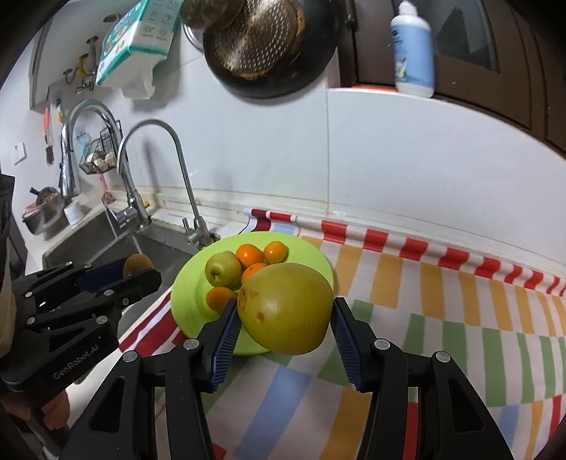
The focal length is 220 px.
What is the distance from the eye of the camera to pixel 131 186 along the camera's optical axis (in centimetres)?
45.6

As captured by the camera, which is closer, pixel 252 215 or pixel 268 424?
pixel 268 424

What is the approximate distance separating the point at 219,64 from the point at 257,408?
1.460 ft

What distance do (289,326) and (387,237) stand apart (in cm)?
27.2

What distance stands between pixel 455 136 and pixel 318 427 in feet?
1.222

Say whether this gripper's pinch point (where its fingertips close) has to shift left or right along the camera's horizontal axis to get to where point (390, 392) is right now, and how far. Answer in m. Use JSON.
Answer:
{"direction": "right", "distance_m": 0.029}

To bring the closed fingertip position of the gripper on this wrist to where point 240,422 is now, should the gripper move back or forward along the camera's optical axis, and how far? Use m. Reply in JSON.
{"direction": "forward", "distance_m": 0.019}

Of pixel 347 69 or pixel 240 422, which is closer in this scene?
pixel 240 422

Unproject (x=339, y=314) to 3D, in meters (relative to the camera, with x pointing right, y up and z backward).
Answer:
(0.025, -0.032, -0.095)

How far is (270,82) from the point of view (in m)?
0.247

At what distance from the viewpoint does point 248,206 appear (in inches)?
16.40

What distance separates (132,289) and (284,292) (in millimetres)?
107

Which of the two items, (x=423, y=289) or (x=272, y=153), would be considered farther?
(x=272, y=153)

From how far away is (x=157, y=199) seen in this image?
0.567 metres

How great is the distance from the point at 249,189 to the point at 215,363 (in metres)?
0.380

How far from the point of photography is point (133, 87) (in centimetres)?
31.4

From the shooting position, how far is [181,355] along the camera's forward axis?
6.5 centimetres

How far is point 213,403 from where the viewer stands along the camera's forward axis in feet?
0.535

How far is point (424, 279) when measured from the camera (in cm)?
27.6

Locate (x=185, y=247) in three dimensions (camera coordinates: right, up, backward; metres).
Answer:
(-0.210, -0.008, -0.420)

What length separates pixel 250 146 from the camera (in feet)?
1.172

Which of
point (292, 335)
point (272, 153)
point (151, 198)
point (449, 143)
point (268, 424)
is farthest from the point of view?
point (151, 198)

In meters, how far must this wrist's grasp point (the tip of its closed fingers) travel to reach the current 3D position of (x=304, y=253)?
0.197

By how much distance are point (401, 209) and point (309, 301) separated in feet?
0.923

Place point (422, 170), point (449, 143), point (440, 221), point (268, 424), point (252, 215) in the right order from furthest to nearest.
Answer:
point (252, 215), point (440, 221), point (422, 170), point (449, 143), point (268, 424)

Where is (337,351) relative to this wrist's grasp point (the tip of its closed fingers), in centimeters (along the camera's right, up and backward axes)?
(5.4, -7.8, -7.9)

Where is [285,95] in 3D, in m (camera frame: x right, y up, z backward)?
(-0.001, 0.223, -0.273)
